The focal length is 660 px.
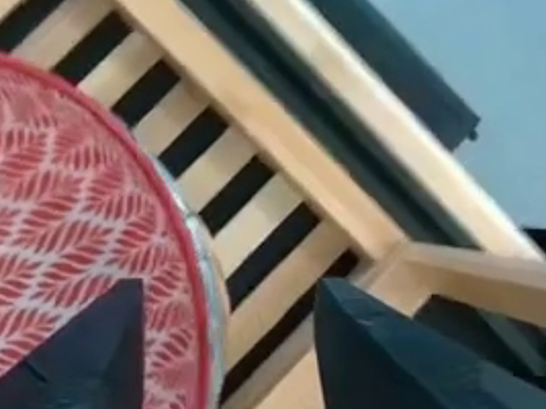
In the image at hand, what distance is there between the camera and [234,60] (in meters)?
0.265

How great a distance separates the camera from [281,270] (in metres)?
0.284

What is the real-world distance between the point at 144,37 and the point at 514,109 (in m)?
1.130

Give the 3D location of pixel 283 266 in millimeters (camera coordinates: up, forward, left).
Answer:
(-26, 284, -3)

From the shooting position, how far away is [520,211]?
4.209ft

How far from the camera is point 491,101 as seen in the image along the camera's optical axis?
127.2 centimetres

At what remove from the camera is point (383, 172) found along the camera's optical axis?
0.931ft

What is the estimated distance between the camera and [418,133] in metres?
0.291

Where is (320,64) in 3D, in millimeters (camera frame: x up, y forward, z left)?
(57, 278, -18)

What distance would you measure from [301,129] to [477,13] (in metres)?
1.107

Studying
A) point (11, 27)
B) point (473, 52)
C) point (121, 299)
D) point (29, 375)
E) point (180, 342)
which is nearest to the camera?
point (29, 375)

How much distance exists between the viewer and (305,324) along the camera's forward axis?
0.283m

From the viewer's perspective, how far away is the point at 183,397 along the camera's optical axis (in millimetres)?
143

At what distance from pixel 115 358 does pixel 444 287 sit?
19.3 cm

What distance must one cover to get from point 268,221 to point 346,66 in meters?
0.072

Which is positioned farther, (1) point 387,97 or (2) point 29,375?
(1) point 387,97

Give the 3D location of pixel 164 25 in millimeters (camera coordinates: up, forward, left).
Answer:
(70, 260, 43)

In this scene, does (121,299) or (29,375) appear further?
(121,299)

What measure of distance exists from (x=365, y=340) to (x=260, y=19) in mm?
209

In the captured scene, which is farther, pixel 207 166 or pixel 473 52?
pixel 473 52

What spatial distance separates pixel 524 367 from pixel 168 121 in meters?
0.185

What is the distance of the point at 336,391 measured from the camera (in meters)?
0.098

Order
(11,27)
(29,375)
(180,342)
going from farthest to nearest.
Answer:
(11,27) > (180,342) > (29,375)
